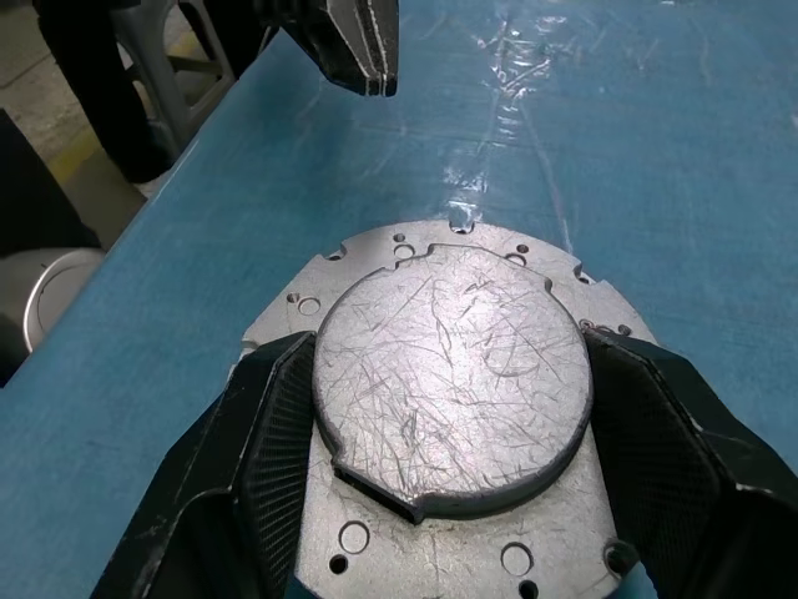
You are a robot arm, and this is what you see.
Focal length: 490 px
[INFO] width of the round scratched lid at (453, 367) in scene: 5.1 cm
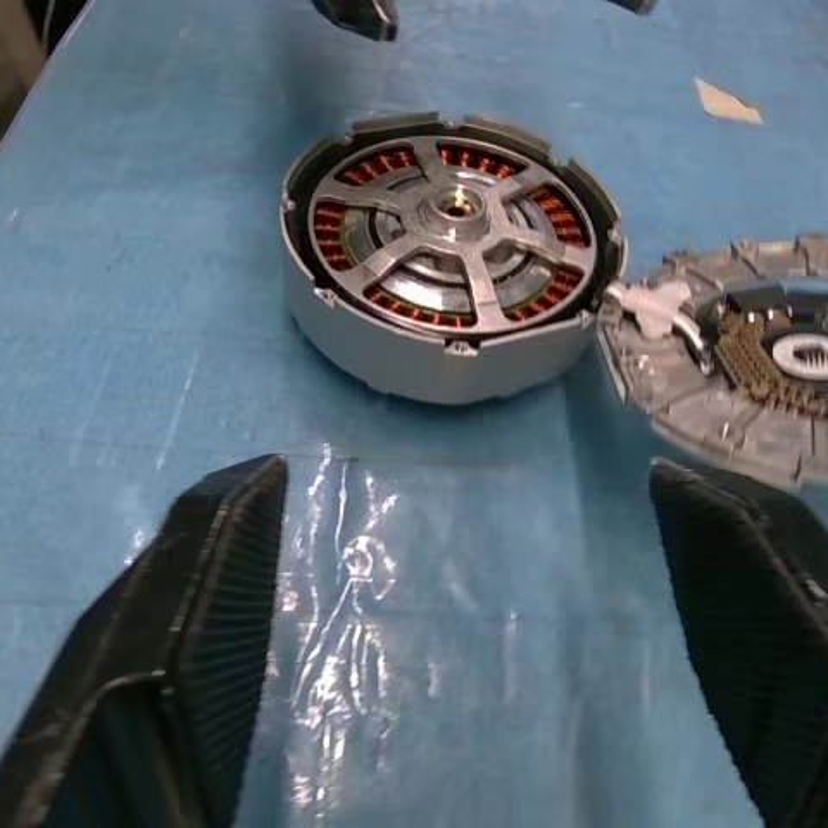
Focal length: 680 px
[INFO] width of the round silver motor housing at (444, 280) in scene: 8.9 cm
